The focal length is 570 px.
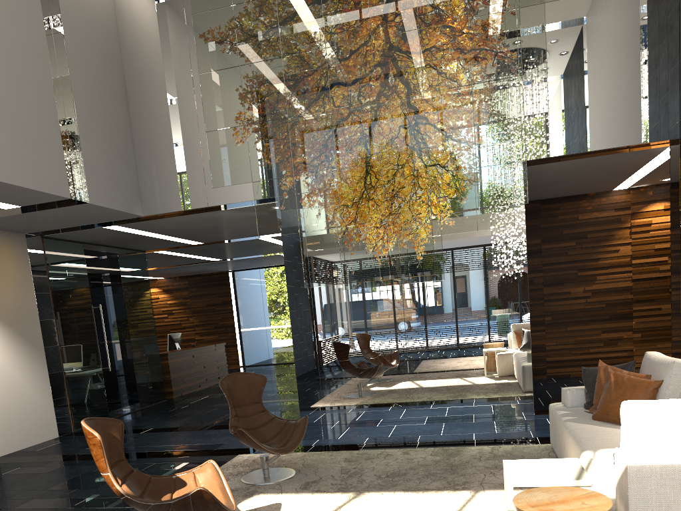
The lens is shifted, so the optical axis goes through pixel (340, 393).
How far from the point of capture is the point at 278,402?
9.36 metres

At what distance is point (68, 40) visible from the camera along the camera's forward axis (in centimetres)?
607

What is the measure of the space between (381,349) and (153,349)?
5.45 m

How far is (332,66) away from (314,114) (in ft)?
1.52

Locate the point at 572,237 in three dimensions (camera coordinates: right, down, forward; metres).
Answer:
(3.59, -2.40, 8.86)

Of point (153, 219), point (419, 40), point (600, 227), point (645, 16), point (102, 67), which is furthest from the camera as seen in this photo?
point (600, 227)

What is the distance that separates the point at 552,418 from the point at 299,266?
3.54m

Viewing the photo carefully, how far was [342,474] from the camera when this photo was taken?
4912mm

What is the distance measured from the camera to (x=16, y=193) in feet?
18.3

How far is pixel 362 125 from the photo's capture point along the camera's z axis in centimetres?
562

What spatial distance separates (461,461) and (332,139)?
11.1 feet

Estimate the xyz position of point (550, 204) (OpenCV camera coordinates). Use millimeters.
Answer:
(3247, -2920, 8875)

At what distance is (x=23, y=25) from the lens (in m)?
5.46

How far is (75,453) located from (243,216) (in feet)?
12.5

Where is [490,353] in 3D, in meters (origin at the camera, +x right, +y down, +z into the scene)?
(1.72, -0.46, 6.59)

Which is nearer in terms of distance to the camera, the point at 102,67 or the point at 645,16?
the point at 645,16

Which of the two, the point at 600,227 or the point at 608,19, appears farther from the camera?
the point at 600,227

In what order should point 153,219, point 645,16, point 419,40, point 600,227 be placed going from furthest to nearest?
point 600,227, point 153,219, point 645,16, point 419,40

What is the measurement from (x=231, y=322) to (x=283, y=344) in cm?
163

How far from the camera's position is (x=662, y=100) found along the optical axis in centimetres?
581

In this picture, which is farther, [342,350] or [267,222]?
[342,350]

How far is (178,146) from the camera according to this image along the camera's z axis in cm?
702

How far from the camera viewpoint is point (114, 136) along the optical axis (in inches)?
266
